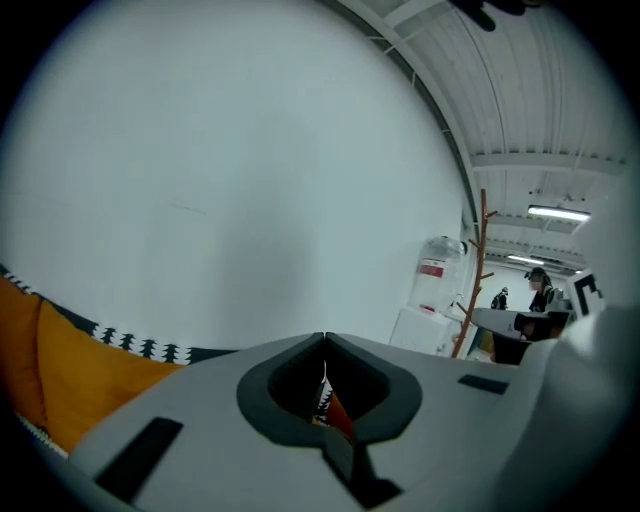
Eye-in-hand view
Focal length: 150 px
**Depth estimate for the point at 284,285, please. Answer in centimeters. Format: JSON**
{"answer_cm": 46.0}

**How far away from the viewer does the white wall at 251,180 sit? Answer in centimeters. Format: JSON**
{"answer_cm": 36.3}

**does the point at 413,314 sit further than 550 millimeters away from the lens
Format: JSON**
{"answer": true}

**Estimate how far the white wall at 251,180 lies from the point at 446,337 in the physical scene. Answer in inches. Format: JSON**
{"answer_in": 49.8}

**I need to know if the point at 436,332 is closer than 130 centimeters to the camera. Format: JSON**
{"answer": true}

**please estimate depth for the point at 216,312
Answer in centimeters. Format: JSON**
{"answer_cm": 35.5}

